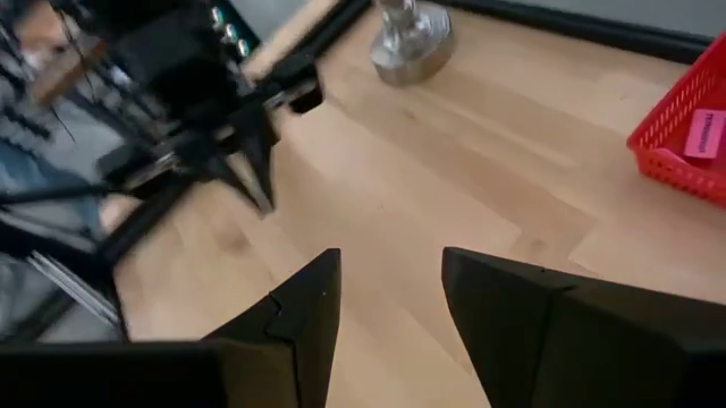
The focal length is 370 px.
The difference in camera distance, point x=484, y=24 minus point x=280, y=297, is 45.7 centimetres.
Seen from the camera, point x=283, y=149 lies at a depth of 59.8 centimetres.
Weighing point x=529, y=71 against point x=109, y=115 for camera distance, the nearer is point x=529, y=71.
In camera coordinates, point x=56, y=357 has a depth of 3.6 centimetres.
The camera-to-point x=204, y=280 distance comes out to 53.4 centimetres.
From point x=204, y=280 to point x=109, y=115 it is 151.6 centimetres.
